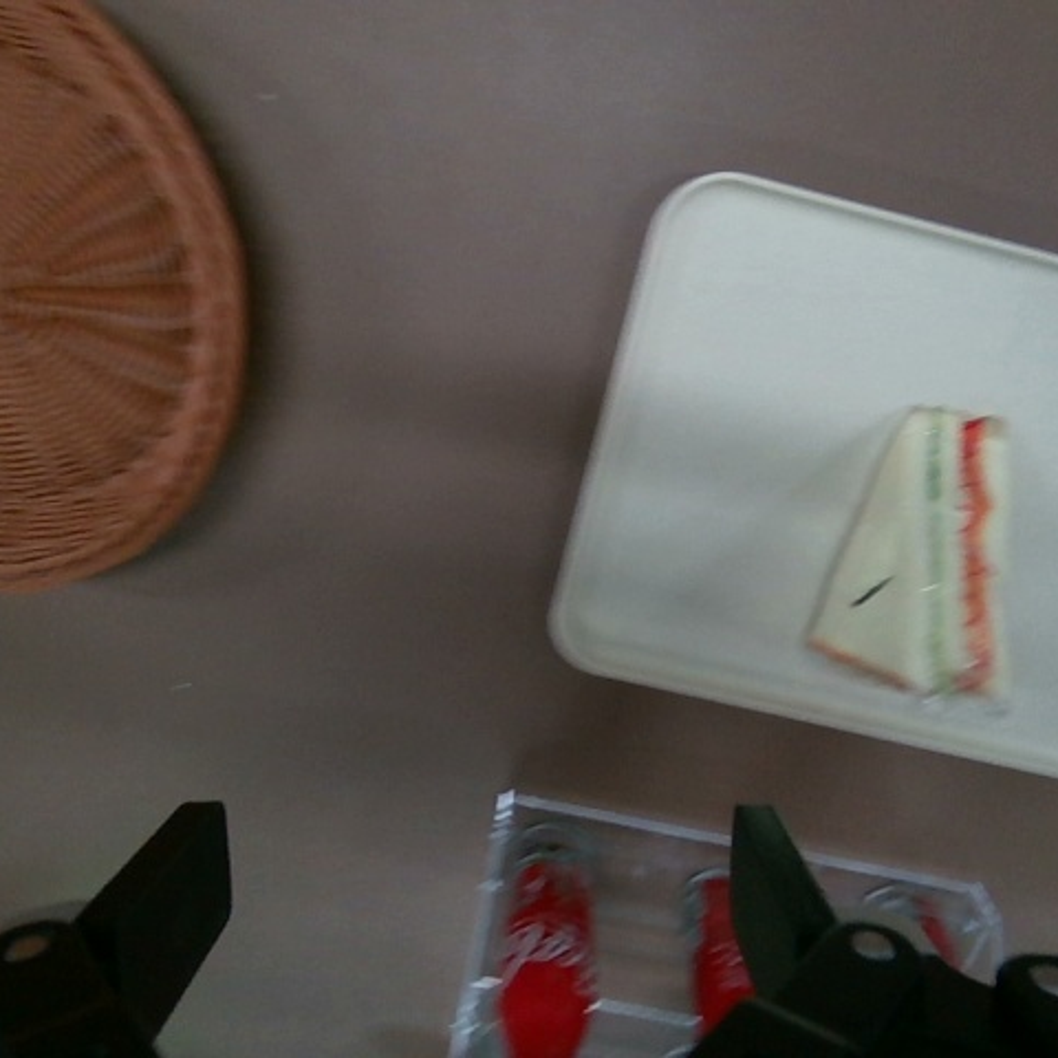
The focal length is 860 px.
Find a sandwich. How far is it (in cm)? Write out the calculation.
Pixel: (924, 552)
Edges: (905, 689), (912, 413)
Size in pixels = sqrt((912 - 905)^2 + (689 - 413)^2) = 276 px
Physical size: about 13.8 cm
Depth = focal length * physical size / size in pixels = 860 * 13.8 / 276 = 43.0 cm
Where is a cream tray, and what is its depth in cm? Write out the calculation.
Pixel: (765, 441)
Edges: (876, 737), (999, 243)
Size in pixels = sqrt((999 - 876)^2 + (737 - 243)^2) = 509 px
Physical size: about 27.3 cm
Depth = focal length * physical size / size in pixels = 860 * 27.3 / 509 = 46.1 cm
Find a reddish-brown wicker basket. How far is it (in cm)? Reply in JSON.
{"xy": [3, 298], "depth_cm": 41.7}
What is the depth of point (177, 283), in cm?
40.8
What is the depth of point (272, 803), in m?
0.539
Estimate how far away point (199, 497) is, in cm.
46.2
